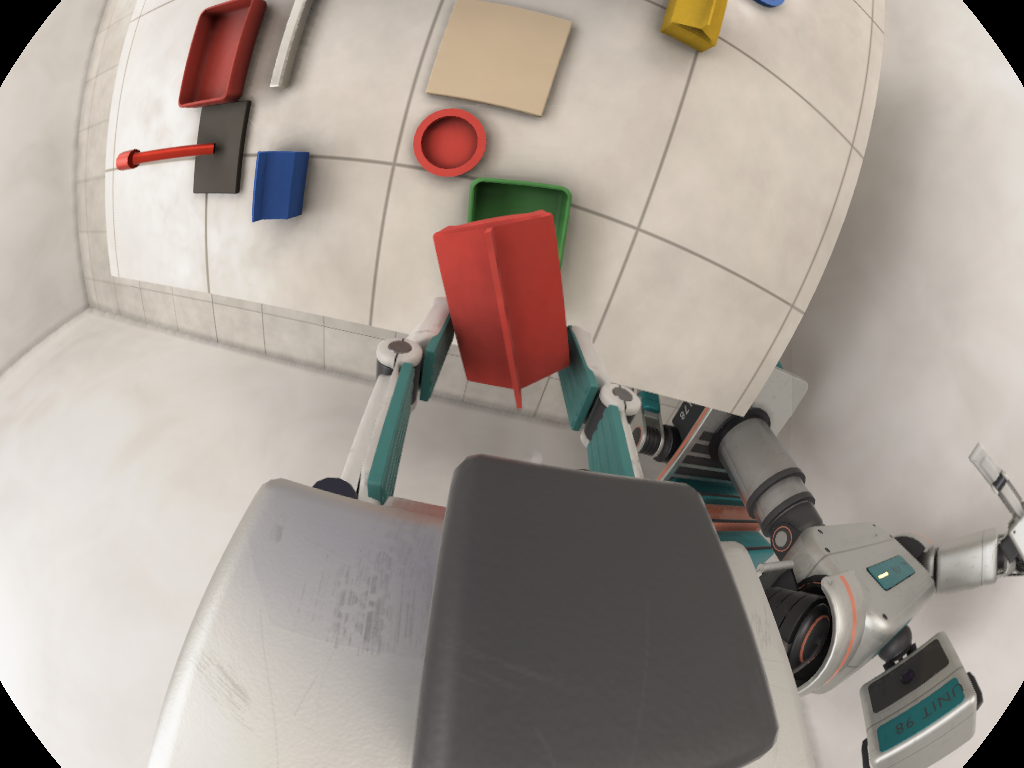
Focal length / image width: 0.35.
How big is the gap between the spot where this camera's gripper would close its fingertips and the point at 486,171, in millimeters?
220

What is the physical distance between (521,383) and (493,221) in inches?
2.66

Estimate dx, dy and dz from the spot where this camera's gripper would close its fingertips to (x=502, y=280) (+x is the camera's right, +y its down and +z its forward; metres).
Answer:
(-0.002, -0.021, -0.045)

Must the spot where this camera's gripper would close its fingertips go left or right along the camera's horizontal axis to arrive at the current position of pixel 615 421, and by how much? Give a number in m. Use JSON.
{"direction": "right", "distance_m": 0.037}

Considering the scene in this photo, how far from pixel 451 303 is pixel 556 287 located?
0.044 meters

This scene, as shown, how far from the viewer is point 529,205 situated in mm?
309

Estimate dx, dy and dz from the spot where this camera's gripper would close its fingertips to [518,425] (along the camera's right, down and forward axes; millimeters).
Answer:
(27, 180, 1223)

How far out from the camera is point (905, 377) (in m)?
0.579

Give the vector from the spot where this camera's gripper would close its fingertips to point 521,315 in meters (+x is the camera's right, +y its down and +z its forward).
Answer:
(0.005, -0.009, -0.034)

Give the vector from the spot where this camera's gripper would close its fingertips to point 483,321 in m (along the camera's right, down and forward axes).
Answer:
(-0.010, -0.008, -0.031)

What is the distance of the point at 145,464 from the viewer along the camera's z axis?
0.671m

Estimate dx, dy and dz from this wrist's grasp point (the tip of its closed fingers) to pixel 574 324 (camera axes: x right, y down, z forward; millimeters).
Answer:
(70, -48, 211)

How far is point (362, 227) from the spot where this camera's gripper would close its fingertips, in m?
0.255

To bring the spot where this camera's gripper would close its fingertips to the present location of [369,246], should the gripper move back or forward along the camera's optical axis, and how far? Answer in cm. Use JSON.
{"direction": "forward", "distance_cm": 15.9}

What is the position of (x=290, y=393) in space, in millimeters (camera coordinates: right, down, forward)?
(-830, 36, 1161)

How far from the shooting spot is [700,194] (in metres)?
0.298

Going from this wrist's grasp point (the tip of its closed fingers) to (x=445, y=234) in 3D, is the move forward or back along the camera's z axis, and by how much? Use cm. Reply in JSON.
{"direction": "back", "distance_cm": 4.4}

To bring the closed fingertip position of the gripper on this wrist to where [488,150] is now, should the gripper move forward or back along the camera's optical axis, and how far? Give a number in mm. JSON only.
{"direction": "forward", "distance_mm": 111}

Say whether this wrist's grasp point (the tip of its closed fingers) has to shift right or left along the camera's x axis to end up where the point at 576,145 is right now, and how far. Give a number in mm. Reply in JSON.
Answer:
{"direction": "right", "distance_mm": 62}
